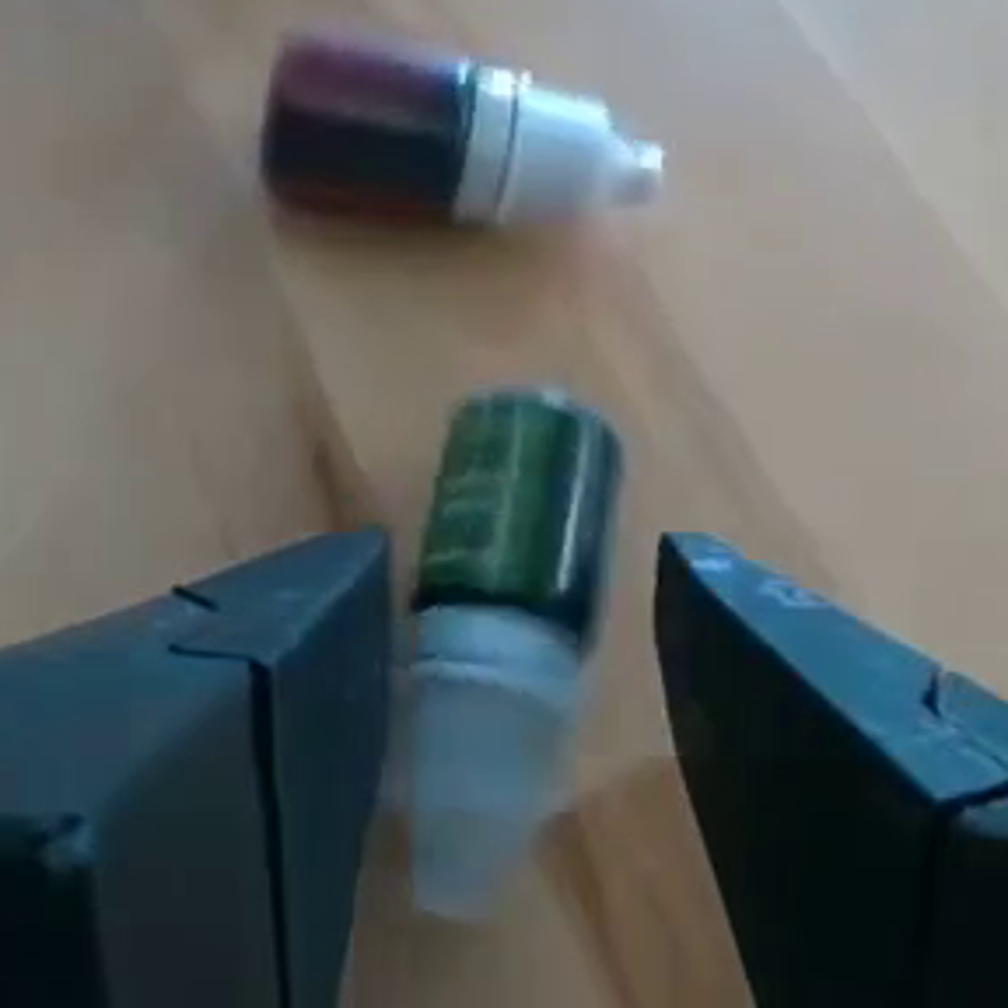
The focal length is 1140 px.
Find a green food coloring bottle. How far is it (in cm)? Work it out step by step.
Location: (519, 526)
Opposite edges: (476, 916), (532, 391)
Size in the image = √((532 − 476)² + (916 − 391)²) = 528 px
Real size ≈ 5.0 cm
Depth = focal length × real size ÷ size in the image = 1140 × 5.0 ÷ 528 = 10.8 cm
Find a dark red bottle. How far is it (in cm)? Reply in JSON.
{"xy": [404, 127], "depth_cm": 13.3}
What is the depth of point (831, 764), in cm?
7.0
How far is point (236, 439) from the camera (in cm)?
12.7
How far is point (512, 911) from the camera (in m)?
0.108
